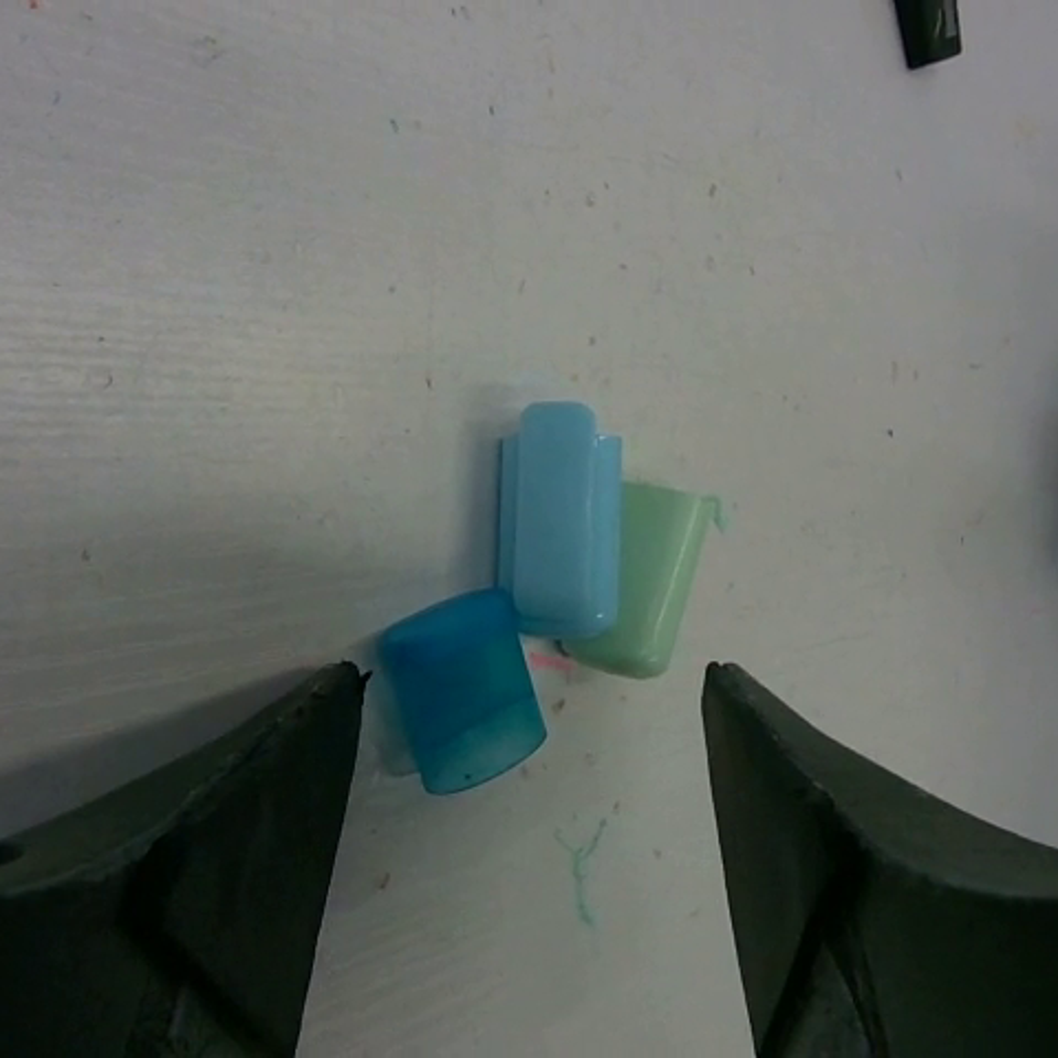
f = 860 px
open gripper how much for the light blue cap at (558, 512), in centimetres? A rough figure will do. 2 centimetres wide.
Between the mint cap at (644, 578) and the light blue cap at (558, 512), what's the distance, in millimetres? Looks like 27 millimetres.
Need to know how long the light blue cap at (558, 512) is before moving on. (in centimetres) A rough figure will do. Maybe 5 centimetres.
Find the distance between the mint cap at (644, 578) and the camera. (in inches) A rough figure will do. 7 inches.
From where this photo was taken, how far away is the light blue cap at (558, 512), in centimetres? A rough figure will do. About 16 centimetres.
